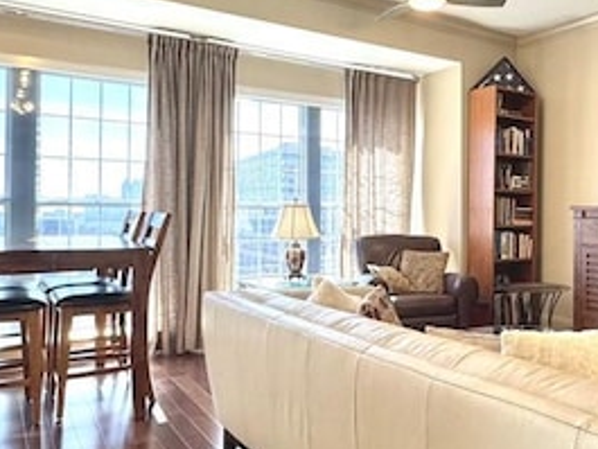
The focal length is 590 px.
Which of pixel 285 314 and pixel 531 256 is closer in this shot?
pixel 285 314

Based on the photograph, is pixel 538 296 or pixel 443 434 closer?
pixel 443 434

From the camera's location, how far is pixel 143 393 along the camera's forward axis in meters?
3.46

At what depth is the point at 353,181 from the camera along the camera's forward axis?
5504 mm

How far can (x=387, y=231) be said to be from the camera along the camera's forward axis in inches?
224

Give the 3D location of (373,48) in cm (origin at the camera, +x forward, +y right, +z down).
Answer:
(485, 66, -146)

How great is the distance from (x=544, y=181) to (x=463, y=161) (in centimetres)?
79

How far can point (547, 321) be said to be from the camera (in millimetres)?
4791

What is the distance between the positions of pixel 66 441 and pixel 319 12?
3234mm

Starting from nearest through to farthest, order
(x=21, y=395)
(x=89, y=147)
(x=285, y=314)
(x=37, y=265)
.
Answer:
(x=285, y=314) → (x=37, y=265) → (x=21, y=395) → (x=89, y=147)

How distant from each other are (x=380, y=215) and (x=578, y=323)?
2.15 metres

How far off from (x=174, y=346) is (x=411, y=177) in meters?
2.62

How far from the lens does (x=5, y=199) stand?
474 centimetres

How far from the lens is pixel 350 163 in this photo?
18.0 feet

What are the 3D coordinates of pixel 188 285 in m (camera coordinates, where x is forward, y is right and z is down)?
(4.90, -0.77, 0.46)

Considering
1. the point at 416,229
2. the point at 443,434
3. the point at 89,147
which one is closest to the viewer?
the point at 443,434

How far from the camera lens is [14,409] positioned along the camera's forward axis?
3.71m

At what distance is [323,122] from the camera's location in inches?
221

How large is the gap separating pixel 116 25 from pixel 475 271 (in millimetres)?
3460

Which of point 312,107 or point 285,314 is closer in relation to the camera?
point 285,314

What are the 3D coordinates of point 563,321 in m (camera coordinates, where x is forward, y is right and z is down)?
(4.82, 2.31, 0.84)

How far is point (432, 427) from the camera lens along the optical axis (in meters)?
1.31

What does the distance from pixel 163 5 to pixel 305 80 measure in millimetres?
1540
